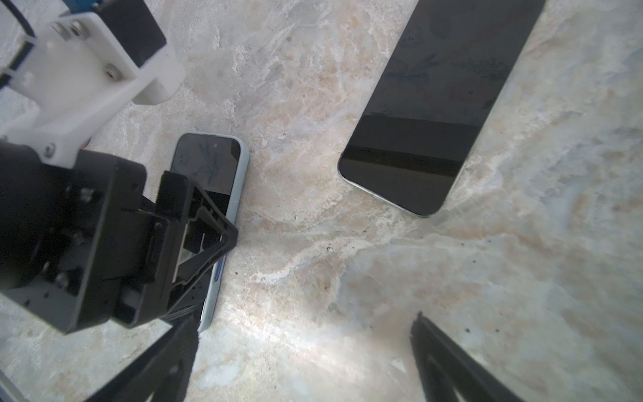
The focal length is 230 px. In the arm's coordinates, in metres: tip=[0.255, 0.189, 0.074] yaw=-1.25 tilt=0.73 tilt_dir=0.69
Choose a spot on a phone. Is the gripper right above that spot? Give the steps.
Phone: at (463, 39)
Spot straight below the gripper: (330, 300)
Offset right in the image ≈ 0.093 m
Offset up in the image ≈ 0.153 m
Image right, in the arm's axes = (cos(yaw), sin(yaw)) = (cos(-1.25), sin(-1.25)) = (0.315, -0.949)
Image up, in the arm's axes = (-sin(yaw), cos(yaw)) = (0.949, 0.315)
Move = offset right · image right + offset up · image up = 0.093 · (0.315, -0.949) + 0.153 · (0.949, 0.315) = (0.174, -0.040) m
New position = tip + move = (0.255, 0.189) + (0.174, -0.040) = (0.429, 0.149) m
Distance to move = √(0.174² + (-0.040)²) = 0.179 m
Lined up (within 0.02 m)? 0.179 ≥ 0.02, so no
